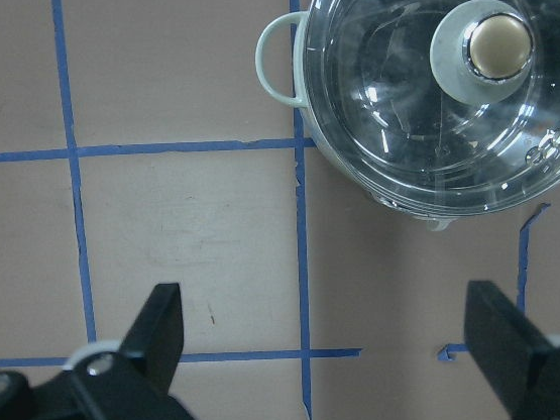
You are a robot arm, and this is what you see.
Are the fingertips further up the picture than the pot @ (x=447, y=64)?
No.

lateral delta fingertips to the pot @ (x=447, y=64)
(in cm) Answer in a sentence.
Compared with the fingertips, the pot sits off to the side by 9 cm to the right.

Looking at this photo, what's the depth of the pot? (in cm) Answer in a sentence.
The distance from the camera to the pot is 31 cm.

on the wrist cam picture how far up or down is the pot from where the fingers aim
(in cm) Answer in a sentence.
The up/down move of the end effector in its own frame that lines it up with the pot is 8 cm up.

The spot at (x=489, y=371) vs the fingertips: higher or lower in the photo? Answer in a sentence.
In the photo, the spot at (x=489, y=371) appears lower than the fingertips.

